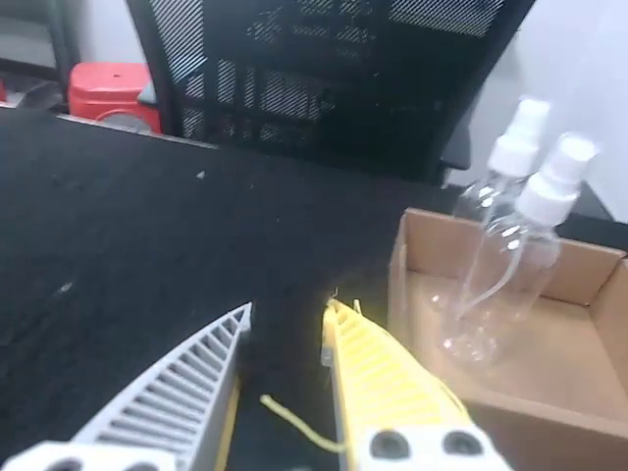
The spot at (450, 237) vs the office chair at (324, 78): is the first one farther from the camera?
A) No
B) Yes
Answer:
A)
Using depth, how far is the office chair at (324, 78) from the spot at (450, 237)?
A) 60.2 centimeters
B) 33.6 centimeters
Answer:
B)
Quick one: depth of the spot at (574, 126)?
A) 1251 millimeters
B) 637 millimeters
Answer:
A)
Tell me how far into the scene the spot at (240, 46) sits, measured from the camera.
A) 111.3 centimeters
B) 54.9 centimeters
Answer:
B)
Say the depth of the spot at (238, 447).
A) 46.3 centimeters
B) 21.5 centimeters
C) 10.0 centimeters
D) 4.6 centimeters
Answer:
B)
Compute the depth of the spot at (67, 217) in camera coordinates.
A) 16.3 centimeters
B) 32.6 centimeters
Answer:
B)
